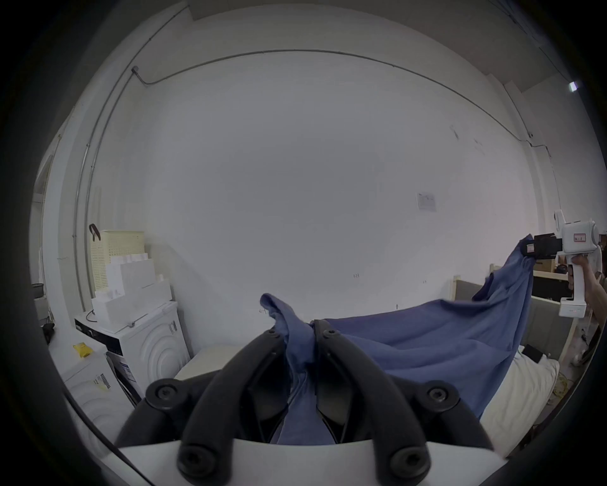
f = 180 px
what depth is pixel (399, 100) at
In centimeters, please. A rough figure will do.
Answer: Around 121 cm.
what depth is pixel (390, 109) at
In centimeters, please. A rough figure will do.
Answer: Around 120 cm.
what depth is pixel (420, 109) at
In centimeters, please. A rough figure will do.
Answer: Around 123 cm.
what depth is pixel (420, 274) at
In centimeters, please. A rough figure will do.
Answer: Around 122 cm.
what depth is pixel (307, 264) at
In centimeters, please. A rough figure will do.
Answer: Around 116 cm.
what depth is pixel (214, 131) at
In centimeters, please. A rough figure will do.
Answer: Around 108 cm.
